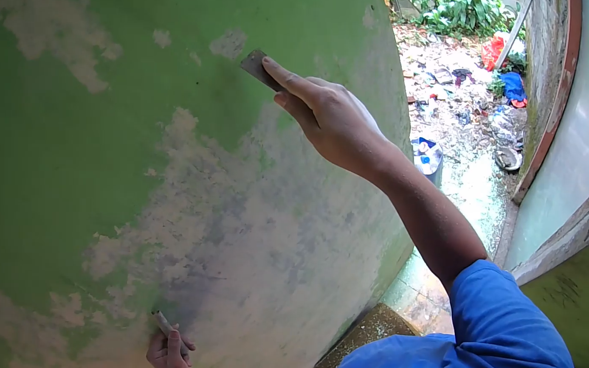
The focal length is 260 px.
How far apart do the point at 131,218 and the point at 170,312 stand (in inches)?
7.40

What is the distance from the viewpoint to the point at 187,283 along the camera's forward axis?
0.357 m

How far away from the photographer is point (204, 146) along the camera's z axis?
0.299m

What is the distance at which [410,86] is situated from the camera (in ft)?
8.305

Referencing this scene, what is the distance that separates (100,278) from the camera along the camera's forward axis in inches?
9.48

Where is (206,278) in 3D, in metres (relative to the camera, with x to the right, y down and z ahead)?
(-0.140, 0.150, 0.382)

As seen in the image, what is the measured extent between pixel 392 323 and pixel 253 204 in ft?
3.970

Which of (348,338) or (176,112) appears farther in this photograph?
(348,338)

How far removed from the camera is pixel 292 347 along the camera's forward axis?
800 mm

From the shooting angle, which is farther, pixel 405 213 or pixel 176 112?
pixel 405 213

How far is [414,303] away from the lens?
1452 millimetres

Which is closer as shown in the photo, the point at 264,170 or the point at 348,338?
the point at 264,170

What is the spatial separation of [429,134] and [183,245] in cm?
232.2

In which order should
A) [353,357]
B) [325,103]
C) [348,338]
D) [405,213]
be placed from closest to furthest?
[325,103] < [405,213] < [353,357] < [348,338]

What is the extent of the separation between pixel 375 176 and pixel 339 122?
6.6 cm

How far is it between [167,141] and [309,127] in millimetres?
154

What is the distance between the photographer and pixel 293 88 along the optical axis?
0.857 feet

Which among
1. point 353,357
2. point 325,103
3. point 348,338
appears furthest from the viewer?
point 348,338

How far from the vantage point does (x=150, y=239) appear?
0.286 m

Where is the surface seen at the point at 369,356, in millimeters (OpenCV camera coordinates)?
(138, 293, 369)

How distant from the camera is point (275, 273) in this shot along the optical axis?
0.518 metres

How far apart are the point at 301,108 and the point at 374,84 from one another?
309 mm

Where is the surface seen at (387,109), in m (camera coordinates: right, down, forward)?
(0.224, -0.186, 0.588)
